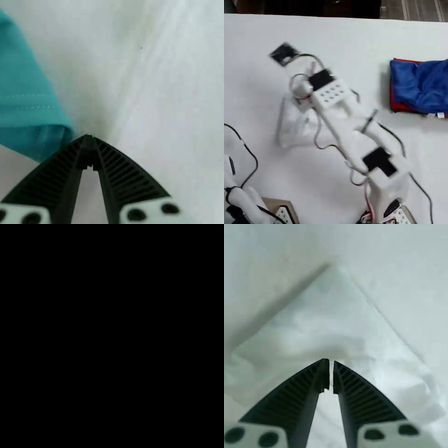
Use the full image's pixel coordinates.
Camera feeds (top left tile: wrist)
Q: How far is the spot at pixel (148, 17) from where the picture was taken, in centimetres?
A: About 11.5 cm from the camera.
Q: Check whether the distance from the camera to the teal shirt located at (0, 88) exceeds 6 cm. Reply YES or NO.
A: YES
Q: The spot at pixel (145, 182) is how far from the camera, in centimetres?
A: It's roughly 9.2 cm from the lens.
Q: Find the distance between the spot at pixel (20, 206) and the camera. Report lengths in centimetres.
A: Its depth is about 7.4 cm.
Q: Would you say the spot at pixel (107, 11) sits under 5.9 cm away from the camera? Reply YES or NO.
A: NO
